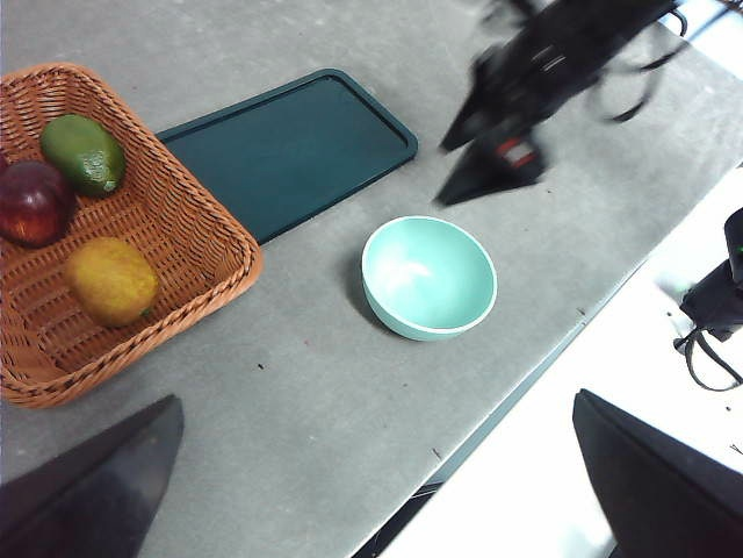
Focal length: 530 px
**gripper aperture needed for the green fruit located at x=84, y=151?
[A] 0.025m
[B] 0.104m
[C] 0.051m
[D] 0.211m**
C

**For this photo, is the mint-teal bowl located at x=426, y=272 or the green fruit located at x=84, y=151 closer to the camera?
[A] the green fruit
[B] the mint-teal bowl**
A

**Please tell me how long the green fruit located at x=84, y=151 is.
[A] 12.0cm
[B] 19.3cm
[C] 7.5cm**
C

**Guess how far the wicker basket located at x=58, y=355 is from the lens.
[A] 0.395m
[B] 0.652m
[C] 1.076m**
A

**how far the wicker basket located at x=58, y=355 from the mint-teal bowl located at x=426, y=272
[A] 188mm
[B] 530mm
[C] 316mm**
C

